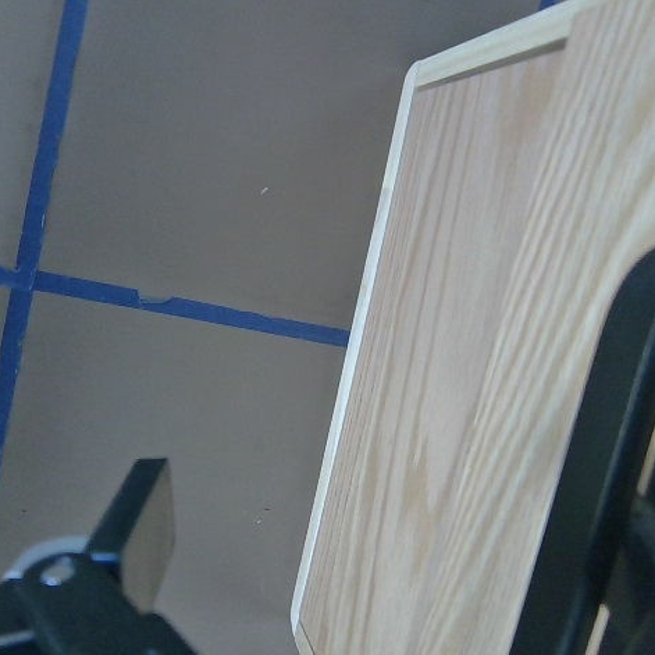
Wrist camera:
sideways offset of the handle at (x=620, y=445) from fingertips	1.6 inches right
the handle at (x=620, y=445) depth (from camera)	4.3 inches
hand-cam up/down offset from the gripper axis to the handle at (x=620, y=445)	1.1 inches up
